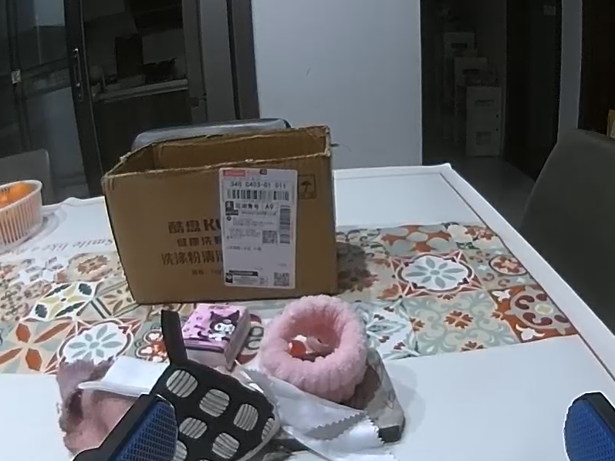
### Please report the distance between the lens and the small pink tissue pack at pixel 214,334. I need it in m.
0.382 meters

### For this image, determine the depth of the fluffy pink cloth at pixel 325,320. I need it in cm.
32.5 centimeters

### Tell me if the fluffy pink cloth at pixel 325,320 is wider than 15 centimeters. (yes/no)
no

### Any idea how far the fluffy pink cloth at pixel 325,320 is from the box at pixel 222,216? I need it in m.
0.175 meters

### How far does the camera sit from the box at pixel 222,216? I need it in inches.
17.1 inches

